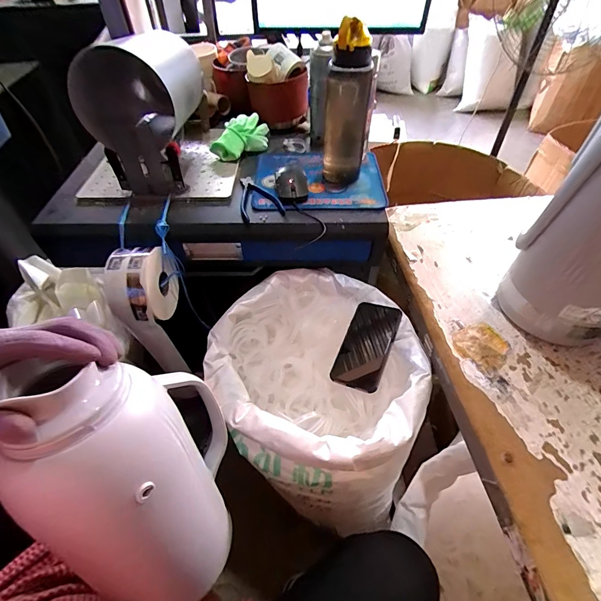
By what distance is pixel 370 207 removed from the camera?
0.636 m

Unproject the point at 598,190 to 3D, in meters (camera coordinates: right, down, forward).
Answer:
(0.338, -0.124, 0.389)

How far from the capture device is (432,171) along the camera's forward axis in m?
1.320

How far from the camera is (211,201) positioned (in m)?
0.657

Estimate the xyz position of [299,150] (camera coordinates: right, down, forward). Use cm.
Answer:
(-0.3, -33.7, 77.1)

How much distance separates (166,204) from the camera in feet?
2.067

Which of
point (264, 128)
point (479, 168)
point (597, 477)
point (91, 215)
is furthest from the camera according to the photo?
point (479, 168)

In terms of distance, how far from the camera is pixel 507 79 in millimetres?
2066

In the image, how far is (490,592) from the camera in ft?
2.059

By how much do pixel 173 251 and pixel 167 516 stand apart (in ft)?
1.530

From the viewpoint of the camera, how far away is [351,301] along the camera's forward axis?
2.194 feet

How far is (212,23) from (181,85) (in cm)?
86.5

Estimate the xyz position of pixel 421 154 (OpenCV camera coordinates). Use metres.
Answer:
(0.450, -0.544, 1.280)

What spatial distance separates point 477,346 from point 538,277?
0.129 meters

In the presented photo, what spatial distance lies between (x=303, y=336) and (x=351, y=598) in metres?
0.387

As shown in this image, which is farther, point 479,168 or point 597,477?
point 479,168

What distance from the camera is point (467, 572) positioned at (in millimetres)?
653

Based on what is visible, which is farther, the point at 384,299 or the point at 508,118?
the point at 508,118

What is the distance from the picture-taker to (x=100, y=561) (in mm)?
326

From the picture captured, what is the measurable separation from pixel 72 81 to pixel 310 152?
44.2cm

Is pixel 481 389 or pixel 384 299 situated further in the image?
pixel 384 299

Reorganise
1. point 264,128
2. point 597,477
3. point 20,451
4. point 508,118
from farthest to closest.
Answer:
point 508,118 → point 264,128 → point 597,477 → point 20,451

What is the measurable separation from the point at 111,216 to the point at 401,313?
21.80 inches
